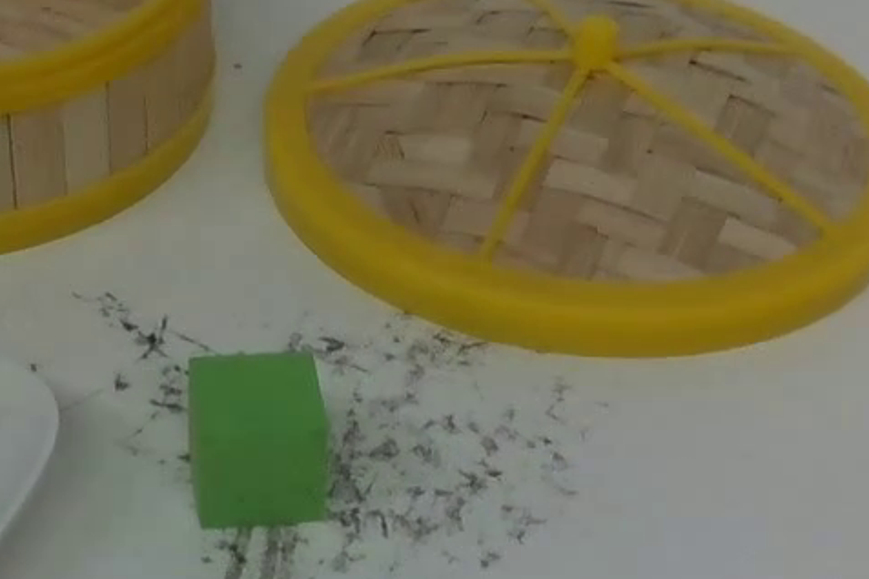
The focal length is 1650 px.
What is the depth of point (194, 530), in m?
0.45
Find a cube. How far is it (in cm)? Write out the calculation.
Position in the image: (255, 401)
Edges: (256, 353), (263, 524)
Size in pixels = √((263 − 256)² + (524 − 353)²) = 171 px
True size ≈ 4.7 cm
Distance from the camera = focal length × true size / size in pixels = 1650 × 4.7 / 171 = 45.4 cm
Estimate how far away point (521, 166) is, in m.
0.54
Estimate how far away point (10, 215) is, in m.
0.54
